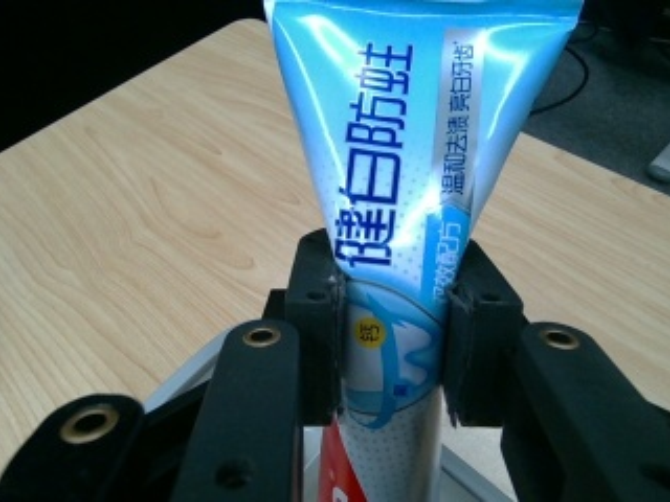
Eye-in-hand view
[request] Of the point at x=648, y=82 and the point at x=264, y=327, which has the smaller depth? Answer in a sentence.
[reply] When the point at x=648, y=82 and the point at x=264, y=327 are compared by distance to the camera, the closer is the point at x=264, y=327.
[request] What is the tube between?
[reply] The black gripper jaws.
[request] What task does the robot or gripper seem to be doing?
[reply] It seems to be gripping a tube of toothpaste to pick it up or move it.
[request] Less than 60 cm from the camera: is that where the point at x=174, y=323 is? (yes/no)
[reply] yes
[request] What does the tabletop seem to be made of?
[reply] It seems to be made of light wood or a wood-look laminate.
